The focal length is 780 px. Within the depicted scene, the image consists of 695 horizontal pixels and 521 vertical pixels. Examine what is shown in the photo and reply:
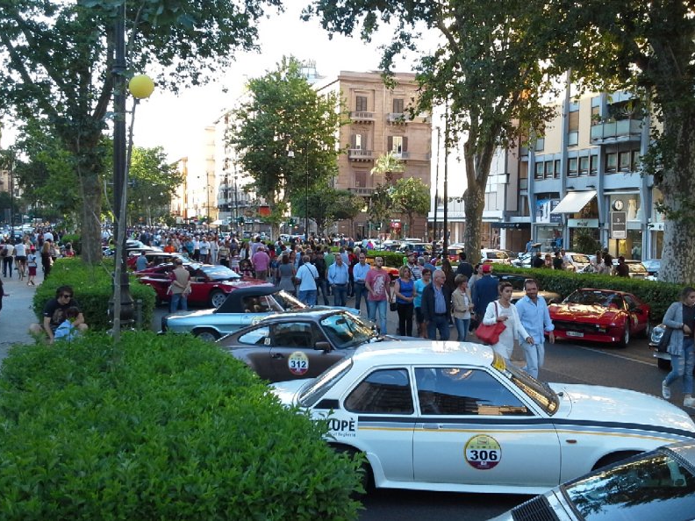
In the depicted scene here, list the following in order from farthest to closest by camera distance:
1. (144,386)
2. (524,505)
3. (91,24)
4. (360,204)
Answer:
(360,204), (91,24), (144,386), (524,505)

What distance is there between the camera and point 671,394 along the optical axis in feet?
38.5

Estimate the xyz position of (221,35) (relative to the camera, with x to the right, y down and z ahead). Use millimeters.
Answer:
(-3446, -6163, 21517)

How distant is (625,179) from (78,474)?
47.2m

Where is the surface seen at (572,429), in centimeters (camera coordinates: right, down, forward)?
(182, 136, 630)

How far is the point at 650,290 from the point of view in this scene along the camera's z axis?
19649 millimetres

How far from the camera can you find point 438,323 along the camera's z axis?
1435cm

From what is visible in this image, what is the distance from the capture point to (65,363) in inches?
247

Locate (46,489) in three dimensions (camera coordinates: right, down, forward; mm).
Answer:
(-1318, 1004, 3448)

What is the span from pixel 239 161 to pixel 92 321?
39.7 metres

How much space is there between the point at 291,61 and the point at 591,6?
3763cm

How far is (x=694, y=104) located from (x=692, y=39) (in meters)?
2.66

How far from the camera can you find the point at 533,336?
10436mm

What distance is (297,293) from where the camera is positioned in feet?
68.2

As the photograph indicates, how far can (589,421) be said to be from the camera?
20.9 feet

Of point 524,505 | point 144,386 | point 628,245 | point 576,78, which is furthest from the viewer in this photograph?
point 628,245

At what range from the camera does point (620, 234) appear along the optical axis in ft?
86.8

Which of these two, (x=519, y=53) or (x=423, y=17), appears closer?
(x=519, y=53)

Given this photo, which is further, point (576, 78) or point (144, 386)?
point (576, 78)

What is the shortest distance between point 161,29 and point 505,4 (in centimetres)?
1471

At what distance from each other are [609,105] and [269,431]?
45.5 metres

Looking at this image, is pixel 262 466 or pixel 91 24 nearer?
pixel 262 466

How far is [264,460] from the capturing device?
148 inches
